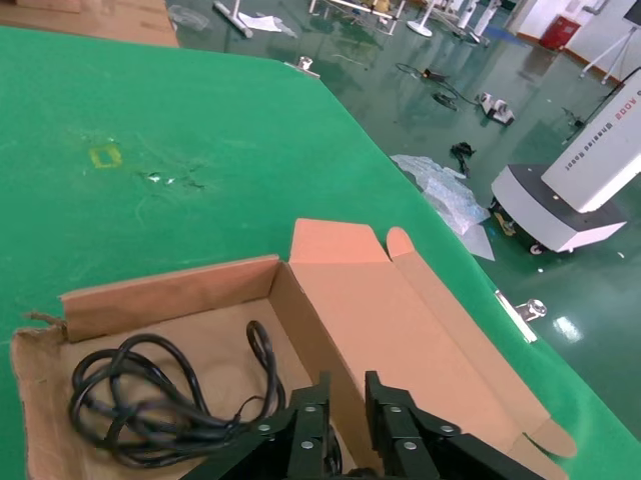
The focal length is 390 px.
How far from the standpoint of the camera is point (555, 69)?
19.161ft

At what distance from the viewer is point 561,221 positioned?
1872 mm

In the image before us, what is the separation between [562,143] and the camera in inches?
144.41

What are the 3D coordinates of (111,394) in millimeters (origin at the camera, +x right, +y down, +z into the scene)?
(-145, 104, 266)

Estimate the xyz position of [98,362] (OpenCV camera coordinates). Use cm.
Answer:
(-16.9, 9.1, 29.3)

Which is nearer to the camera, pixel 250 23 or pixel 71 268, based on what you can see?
pixel 71 268

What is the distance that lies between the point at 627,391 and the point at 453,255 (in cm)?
165.8

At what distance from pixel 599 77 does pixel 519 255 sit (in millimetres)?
5199

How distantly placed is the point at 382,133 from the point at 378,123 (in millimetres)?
127

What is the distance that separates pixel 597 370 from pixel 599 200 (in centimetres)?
89.0

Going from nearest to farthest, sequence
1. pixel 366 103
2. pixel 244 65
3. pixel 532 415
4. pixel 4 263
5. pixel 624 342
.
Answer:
1. pixel 4 263
2. pixel 532 415
3. pixel 244 65
4. pixel 624 342
5. pixel 366 103

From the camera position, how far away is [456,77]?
396.6cm

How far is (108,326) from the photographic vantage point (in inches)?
11.99

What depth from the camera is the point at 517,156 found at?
3.042 metres

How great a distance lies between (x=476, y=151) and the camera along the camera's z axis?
9.228 ft

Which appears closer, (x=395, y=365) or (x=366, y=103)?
(x=395, y=365)

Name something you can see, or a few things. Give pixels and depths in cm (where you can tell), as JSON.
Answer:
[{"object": "box floor", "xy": [222, 345], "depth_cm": 34.2}, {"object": "cord", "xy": [140, 406]}]

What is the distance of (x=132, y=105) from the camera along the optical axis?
1.753ft
